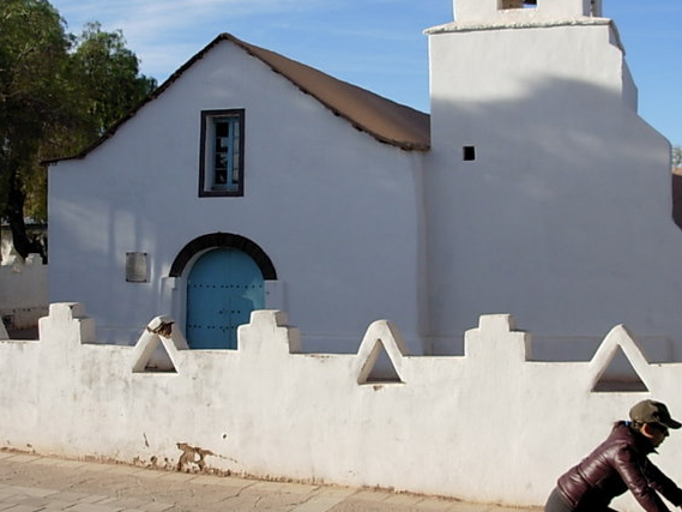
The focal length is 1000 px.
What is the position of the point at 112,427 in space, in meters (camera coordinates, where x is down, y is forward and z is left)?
(1.67, 9.74, 2.23)

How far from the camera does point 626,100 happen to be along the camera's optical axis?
15.3m

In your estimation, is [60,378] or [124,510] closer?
[124,510]

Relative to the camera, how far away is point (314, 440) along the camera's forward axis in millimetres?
8864

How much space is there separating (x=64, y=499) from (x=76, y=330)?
198 cm

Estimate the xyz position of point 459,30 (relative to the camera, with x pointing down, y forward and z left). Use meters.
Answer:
(-3.49, 15.46, -1.84)

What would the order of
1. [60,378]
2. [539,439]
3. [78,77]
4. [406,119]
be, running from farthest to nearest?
[78,77], [406,119], [60,378], [539,439]

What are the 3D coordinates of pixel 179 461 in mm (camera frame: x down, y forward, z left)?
(1929, 9409, 1523)

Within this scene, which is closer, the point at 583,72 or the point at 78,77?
the point at 583,72

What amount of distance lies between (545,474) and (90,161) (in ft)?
36.6

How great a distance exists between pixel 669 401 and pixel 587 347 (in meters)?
7.29

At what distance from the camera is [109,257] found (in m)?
16.7

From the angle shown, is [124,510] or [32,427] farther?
[32,427]

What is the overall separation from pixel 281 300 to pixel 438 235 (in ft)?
8.74

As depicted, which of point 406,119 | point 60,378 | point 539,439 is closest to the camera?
point 539,439

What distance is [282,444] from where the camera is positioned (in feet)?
29.5

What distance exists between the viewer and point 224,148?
16309 millimetres

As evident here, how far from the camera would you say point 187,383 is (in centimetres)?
940

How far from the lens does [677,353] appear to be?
47.4 ft

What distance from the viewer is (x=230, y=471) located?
9216 mm

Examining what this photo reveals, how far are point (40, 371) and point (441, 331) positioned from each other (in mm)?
7167

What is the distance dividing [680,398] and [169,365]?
9.18 m

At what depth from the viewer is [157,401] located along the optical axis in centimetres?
951
